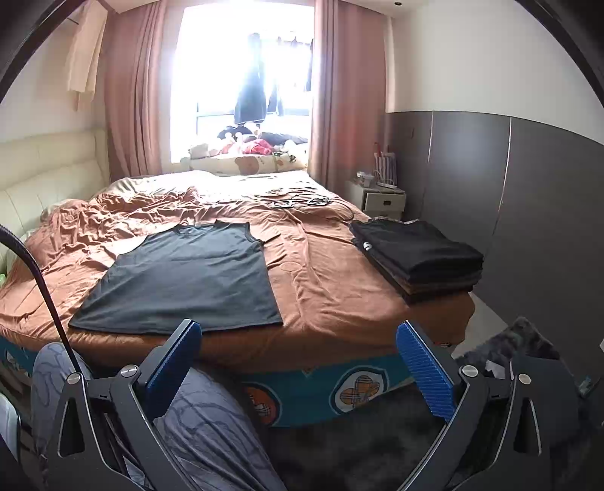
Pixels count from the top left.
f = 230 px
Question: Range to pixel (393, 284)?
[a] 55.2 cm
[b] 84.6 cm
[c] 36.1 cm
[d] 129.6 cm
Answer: [a]

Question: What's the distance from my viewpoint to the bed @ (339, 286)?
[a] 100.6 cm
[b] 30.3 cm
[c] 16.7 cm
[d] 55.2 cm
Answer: [d]

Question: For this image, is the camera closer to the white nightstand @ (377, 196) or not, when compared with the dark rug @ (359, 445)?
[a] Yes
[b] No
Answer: [b]

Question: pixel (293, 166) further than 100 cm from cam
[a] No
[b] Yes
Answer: [b]

